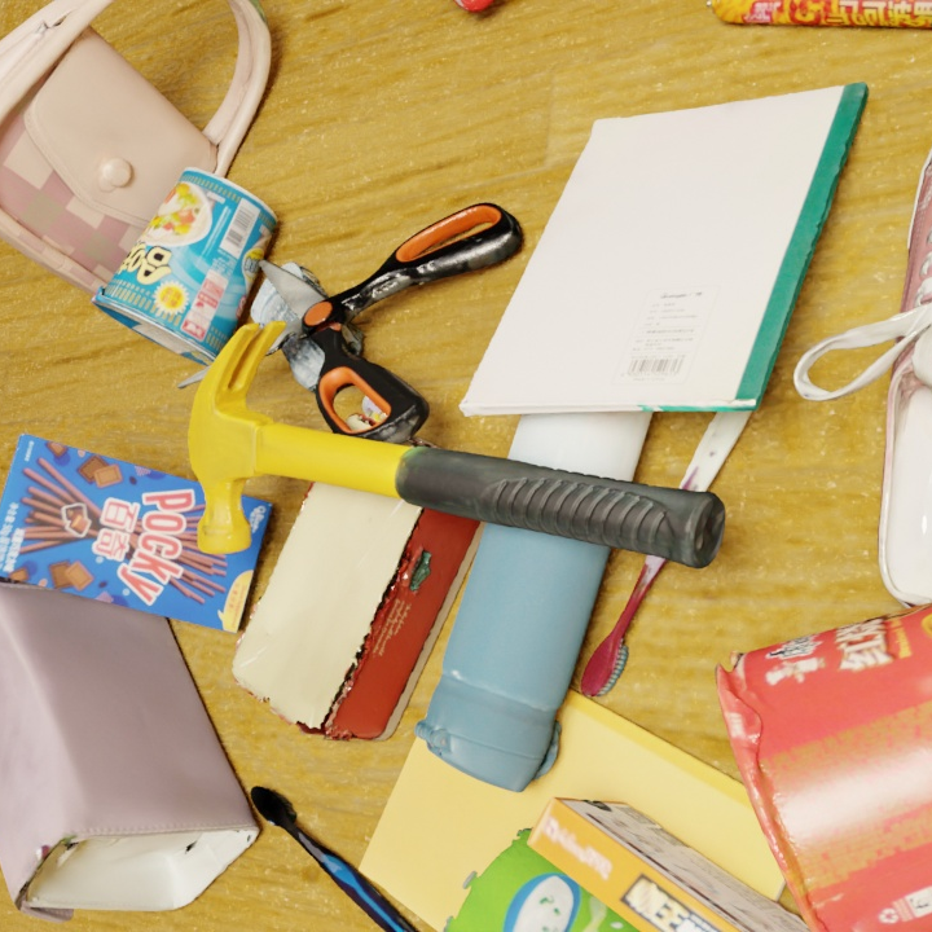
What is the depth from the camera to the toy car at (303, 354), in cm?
75.8
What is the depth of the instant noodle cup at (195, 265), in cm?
79.1
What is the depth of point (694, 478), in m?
0.574
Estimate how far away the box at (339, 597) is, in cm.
65.5
